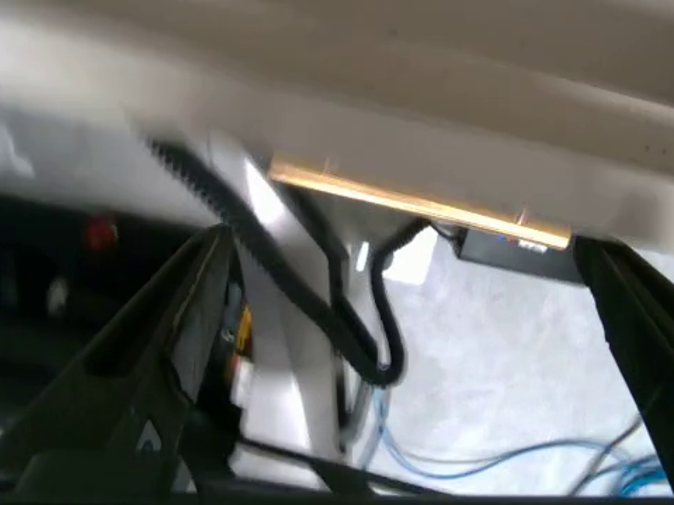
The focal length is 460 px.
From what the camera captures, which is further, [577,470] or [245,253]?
[577,470]

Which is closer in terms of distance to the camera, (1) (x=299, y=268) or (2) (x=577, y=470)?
(1) (x=299, y=268)

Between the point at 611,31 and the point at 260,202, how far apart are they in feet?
1.037

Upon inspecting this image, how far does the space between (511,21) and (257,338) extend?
385 mm

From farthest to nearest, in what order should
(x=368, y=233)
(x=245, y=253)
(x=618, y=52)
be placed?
(x=368, y=233) → (x=245, y=253) → (x=618, y=52)

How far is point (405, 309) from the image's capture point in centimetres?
75.6

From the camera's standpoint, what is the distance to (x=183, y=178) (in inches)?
17.47

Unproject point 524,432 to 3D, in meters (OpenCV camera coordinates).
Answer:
(0.364, 0.351, 0.864)

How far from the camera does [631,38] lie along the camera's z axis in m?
0.236

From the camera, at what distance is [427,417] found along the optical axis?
0.872 meters

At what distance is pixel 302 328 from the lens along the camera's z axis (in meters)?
0.511

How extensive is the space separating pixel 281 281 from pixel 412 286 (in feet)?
1.034

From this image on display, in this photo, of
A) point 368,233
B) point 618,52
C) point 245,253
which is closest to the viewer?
point 618,52

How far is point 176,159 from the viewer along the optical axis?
1.425ft

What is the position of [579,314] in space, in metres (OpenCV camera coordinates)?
(0.397, 0.103, 0.723)

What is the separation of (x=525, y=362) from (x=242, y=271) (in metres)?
0.554

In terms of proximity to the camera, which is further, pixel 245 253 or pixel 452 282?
pixel 452 282

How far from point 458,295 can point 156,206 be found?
0.471 metres

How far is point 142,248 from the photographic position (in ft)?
1.633

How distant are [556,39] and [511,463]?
899mm

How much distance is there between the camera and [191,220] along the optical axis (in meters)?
0.475

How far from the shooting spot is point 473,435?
88.4 centimetres

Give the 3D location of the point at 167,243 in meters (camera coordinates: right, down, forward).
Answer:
(-0.173, -0.009, 0.488)
